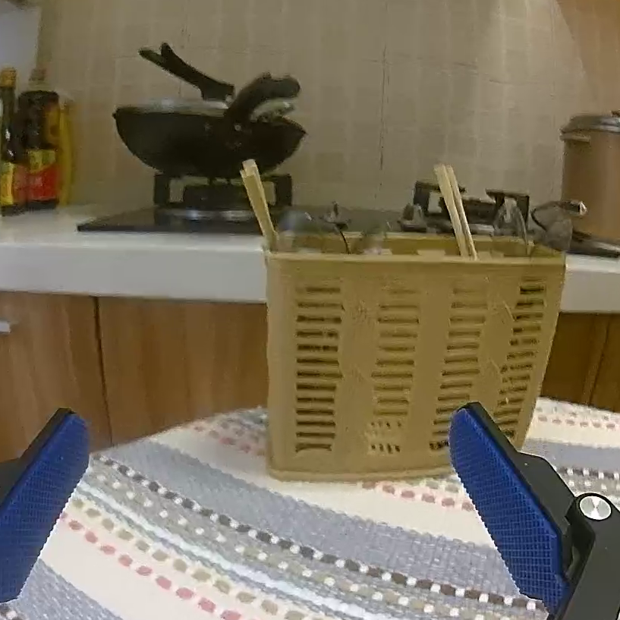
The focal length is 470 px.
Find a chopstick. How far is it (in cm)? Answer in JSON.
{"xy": [252, 177], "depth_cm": 23.9}
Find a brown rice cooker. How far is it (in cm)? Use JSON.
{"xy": [618, 163], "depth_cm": 65.5}
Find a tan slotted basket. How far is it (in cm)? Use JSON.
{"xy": [378, 344], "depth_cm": 25.2}
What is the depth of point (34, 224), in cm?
61.7
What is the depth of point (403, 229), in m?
0.555
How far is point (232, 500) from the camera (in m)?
0.259
